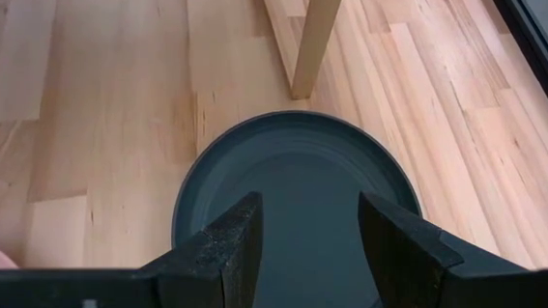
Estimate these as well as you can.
<question>quick q: the dark grey plate at 297,166 under 0.1m from the cam?</question>
<answer>no</answer>
<question>quick q: the spot at 147,225 under 0.45m from the cam?</question>
<answer>yes</answer>
<question>quick q: the spot at 104,85 under 0.2m from the cam?</question>
<answer>no</answer>
<question>quick q: the spot at 138,100 under 0.1m from the cam?</question>
<answer>no</answer>
<question>quick q: the spot at 15,42 under 0.16m from the cam?</question>
<answer>no</answer>
